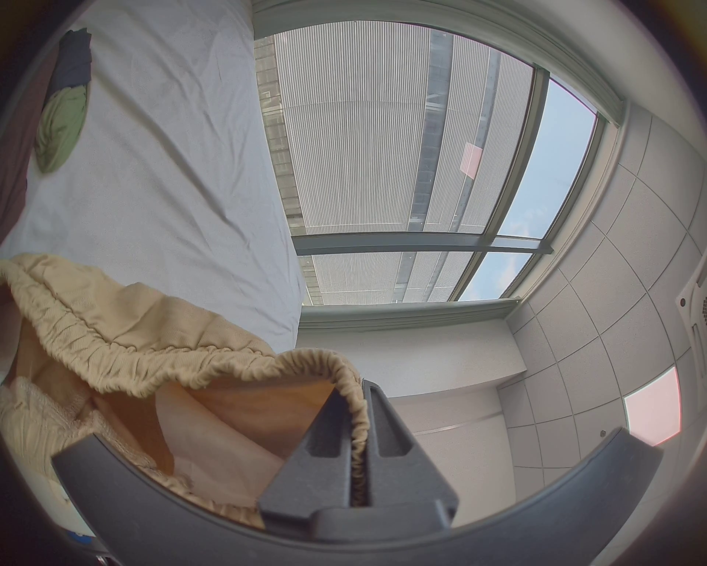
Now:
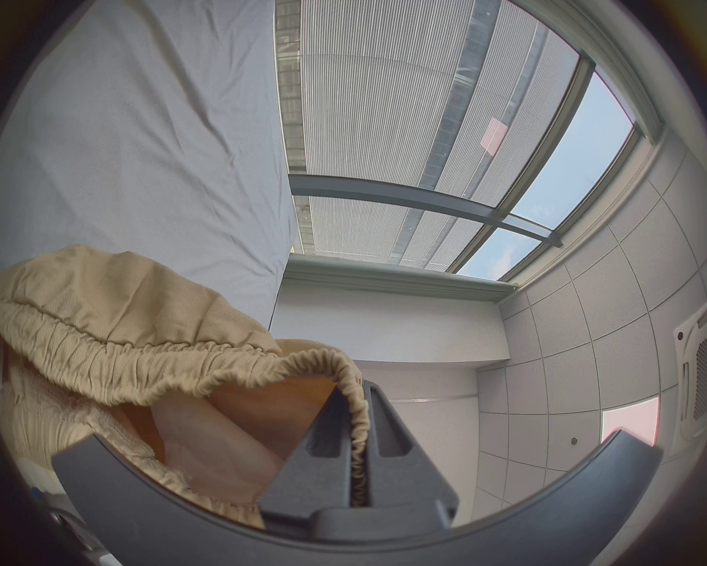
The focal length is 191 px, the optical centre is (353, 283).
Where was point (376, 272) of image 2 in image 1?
[382, 313]
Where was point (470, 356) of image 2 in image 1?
[486, 375]
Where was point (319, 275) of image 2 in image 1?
[329, 322]
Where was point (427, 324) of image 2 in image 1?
[439, 353]
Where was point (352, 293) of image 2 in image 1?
[363, 334]
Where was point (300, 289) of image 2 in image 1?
[315, 338]
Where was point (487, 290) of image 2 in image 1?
[492, 309]
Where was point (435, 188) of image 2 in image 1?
[424, 229]
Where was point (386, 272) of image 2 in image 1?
[392, 311]
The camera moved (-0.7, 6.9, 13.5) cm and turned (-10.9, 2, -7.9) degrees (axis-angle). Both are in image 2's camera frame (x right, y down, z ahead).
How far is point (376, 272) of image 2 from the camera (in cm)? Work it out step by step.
Match in image 1: (382, 313)
Lens distortion: small
With the camera's turn undone = (382, 313) rotated by (10.9, -2, 7.9) degrees = (373, 280)
Parallax in y = 280 - 272 = 8 px, too small to triangulate
Estimated depth ≈ 183.6 cm
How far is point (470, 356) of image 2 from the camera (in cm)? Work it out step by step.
Match in image 1: (486, 375)
Lens distortion: too large to triangulate
Estimated depth ≈ 194.6 cm
